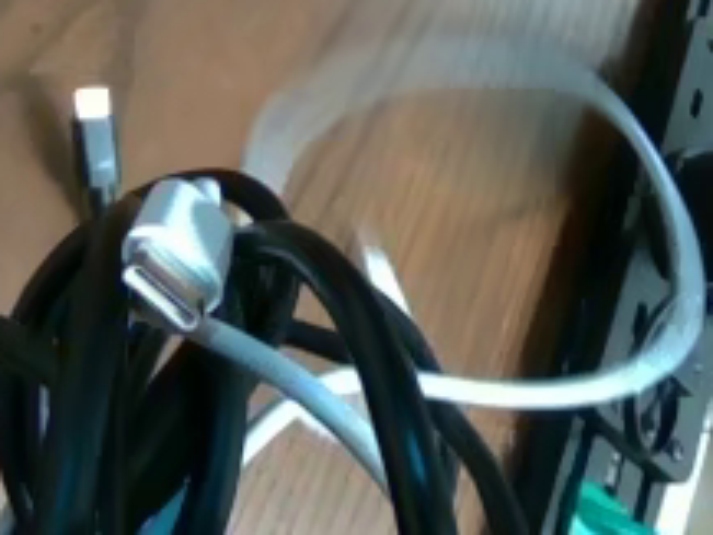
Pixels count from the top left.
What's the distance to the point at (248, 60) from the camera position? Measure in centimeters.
roughly 33cm
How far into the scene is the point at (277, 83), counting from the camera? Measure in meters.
roughly 0.34m
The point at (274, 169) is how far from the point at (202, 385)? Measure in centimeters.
roughly 22cm
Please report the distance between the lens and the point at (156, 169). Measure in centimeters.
roughly 30cm
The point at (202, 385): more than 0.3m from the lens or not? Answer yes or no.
no
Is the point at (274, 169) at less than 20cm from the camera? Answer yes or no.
no
